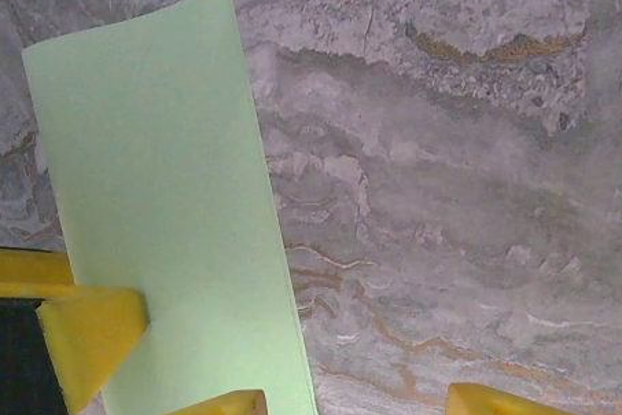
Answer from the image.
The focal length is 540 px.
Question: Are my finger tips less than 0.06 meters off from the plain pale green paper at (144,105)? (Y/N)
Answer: N

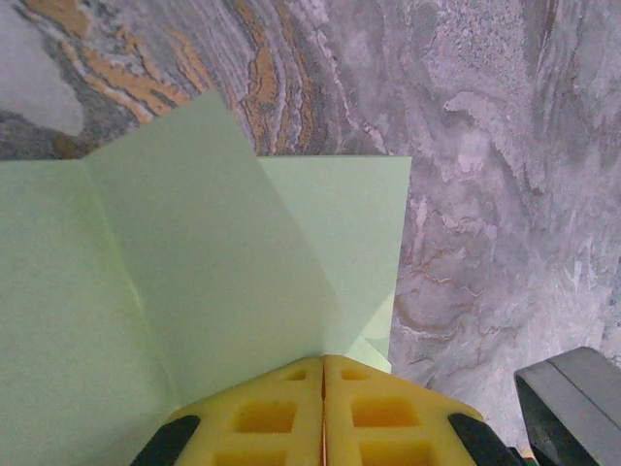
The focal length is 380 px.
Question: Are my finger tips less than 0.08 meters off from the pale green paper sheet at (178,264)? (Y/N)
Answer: Y

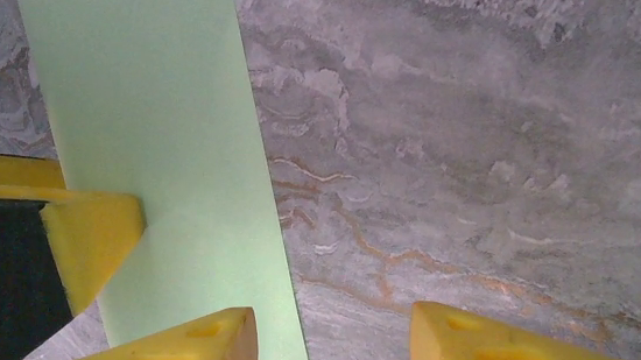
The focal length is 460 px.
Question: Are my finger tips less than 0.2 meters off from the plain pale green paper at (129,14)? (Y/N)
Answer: Y

